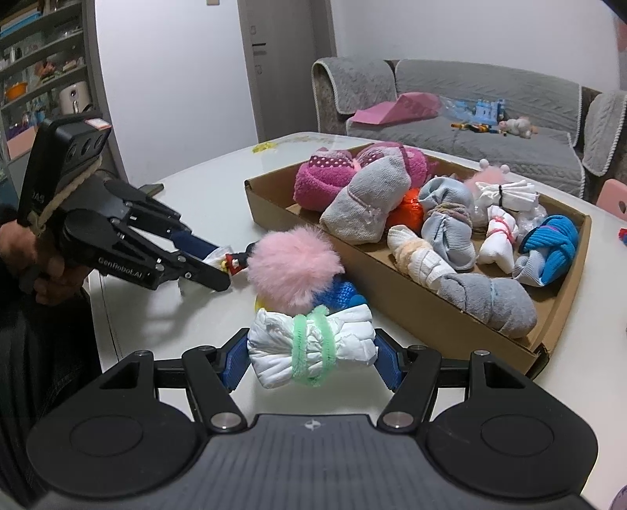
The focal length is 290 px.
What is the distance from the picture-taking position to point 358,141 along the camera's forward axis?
0.61 meters

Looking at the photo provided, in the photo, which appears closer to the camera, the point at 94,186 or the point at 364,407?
the point at 364,407

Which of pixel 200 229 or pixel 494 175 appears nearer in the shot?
pixel 494 175

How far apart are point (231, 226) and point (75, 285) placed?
0.19 metres

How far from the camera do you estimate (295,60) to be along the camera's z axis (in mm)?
1680

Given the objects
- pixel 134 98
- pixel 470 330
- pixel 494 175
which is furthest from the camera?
pixel 134 98

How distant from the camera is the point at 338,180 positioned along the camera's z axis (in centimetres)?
28.8

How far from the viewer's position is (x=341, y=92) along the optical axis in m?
1.28

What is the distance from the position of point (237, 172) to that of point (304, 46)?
182.7cm

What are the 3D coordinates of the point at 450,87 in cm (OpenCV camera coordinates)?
(78.1, -101.8, 128.6)

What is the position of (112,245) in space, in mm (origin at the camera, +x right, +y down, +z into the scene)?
(-132, -14, 160)

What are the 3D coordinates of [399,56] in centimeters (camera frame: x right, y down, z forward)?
(58.1, -139.8, 150.1)

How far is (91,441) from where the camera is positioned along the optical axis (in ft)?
0.13

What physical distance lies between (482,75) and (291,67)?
4.110 feet

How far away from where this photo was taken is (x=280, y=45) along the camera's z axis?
60.76 inches

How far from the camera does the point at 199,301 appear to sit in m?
0.23

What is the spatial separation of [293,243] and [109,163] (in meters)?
1.91

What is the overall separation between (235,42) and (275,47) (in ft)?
1.22

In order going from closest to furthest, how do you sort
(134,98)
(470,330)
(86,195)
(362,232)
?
(470,330)
(86,195)
(362,232)
(134,98)

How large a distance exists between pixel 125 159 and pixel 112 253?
1454 mm

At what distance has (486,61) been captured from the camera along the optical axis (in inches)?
43.97

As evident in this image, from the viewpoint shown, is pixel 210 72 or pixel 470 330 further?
pixel 210 72

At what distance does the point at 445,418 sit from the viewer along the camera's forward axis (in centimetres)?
5.3
